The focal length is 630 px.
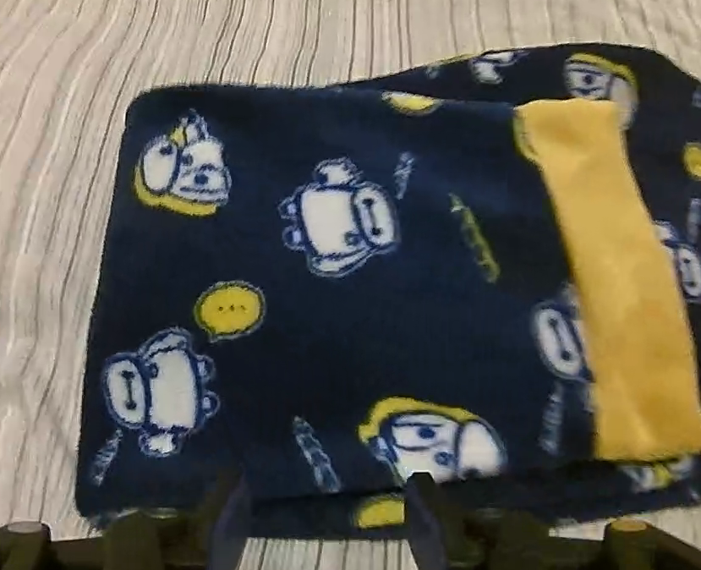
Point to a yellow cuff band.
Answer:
(619, 276)

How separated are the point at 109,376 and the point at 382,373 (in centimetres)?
12.6

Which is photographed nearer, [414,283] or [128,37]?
[414,283]

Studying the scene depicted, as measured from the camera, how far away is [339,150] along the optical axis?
1.052 ft

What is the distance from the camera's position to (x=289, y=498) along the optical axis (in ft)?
0.895

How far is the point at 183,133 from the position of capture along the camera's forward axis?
1.070 ft

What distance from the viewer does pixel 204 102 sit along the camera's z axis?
0.333 metres

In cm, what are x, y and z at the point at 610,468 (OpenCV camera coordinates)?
(12.1, 8.2, 27.5)

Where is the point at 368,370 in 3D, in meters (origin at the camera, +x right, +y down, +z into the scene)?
(0.008, 0.038, 0.286)

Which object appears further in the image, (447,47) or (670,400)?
(447,47)

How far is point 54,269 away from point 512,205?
247mm

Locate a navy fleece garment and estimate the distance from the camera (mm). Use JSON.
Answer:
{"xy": [340, 301], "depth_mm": 295}

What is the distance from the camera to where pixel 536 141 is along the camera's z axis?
0.316 metres

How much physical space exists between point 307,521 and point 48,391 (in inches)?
5.98

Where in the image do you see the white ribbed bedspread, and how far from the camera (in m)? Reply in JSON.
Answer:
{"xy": [86, 5], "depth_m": 0.442}

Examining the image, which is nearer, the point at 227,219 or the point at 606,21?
the point at 227,219

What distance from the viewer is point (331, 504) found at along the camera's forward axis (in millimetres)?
272

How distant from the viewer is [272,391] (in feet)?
0.927

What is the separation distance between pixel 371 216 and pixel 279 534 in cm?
15.1

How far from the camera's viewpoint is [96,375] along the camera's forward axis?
0.287 metres
